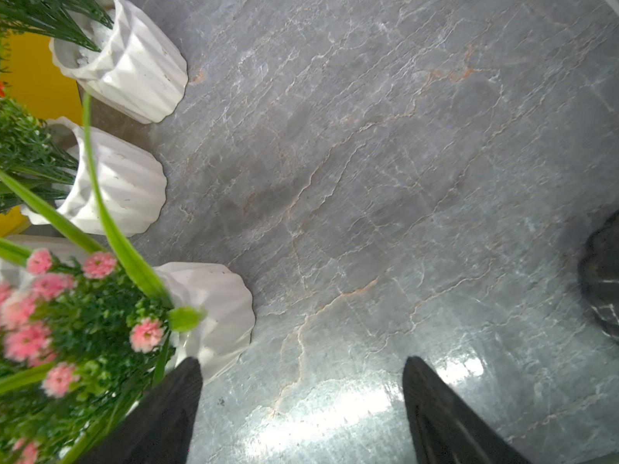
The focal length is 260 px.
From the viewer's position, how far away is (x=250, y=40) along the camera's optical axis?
26.3 cm

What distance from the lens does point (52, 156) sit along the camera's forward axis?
0.186 metres

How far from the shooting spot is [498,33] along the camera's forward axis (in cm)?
20.6

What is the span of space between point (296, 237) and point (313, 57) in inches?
6.31

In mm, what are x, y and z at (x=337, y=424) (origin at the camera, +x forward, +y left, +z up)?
(205, -21, -138)

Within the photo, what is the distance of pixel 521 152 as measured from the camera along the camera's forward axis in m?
0.194

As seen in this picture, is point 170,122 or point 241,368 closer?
point 241,368

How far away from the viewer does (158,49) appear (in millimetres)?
237

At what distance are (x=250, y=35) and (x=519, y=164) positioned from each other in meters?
0.268

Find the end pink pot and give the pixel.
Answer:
[216,313]

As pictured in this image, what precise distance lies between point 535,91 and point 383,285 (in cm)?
17.4

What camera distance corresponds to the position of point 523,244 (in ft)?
0.617

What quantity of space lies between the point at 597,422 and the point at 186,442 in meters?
0.237

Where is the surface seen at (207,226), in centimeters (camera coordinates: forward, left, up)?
(25.2, 10.1, 0.5)

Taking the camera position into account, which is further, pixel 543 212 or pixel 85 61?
pixel 85 61

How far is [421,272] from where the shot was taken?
202 mm

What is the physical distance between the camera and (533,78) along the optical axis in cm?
19.7

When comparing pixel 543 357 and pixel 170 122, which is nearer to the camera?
pixel 543 357
